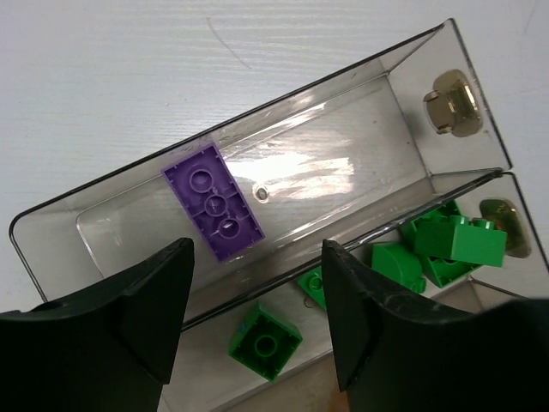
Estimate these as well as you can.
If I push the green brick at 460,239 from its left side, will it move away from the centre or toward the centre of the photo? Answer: away from the centre
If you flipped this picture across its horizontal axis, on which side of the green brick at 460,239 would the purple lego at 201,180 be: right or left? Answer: left
